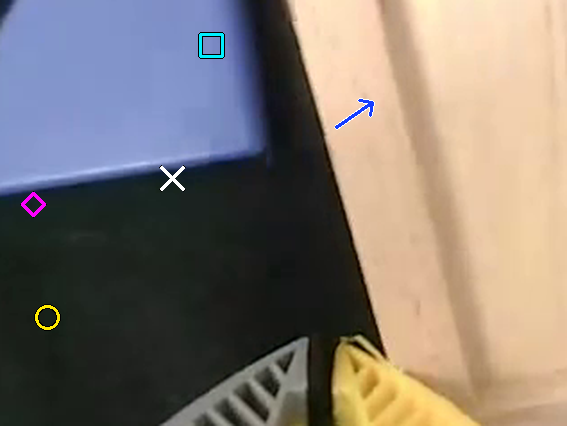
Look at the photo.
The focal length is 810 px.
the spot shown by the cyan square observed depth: 106mm
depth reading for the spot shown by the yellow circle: 122mm
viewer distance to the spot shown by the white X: 114mm
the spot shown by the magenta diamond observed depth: 117mm
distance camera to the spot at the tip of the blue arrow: 107mm
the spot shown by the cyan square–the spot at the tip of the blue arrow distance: 22mm
